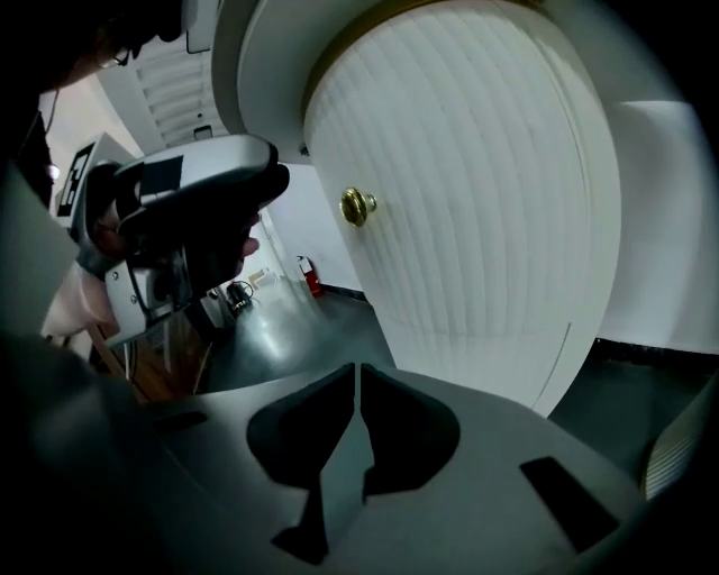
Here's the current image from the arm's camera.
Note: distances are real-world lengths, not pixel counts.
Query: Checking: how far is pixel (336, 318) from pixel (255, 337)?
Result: ~951 mm
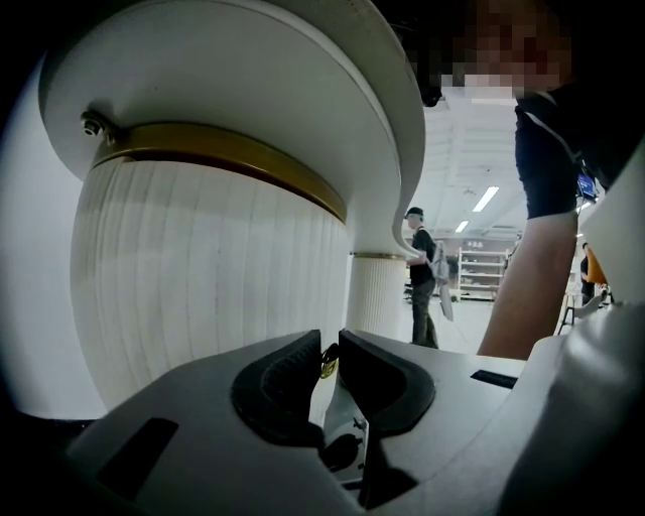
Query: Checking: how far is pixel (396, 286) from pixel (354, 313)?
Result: ~261 mm
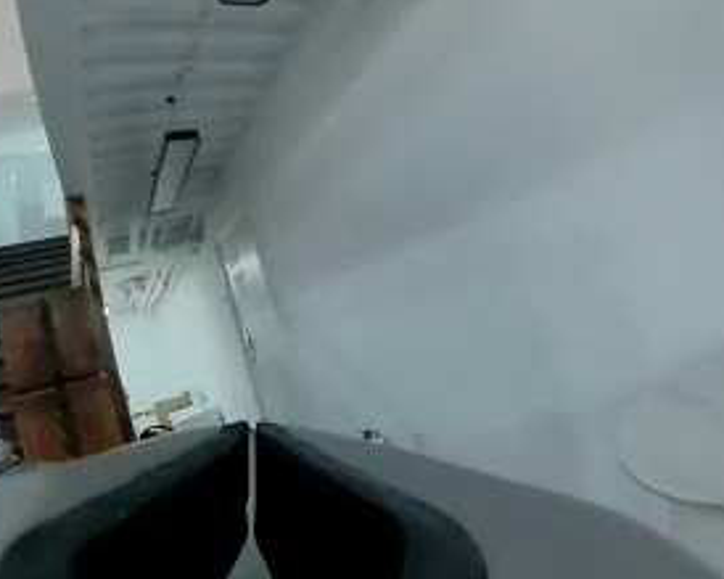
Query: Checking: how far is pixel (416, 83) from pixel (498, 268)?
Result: ~737 mm
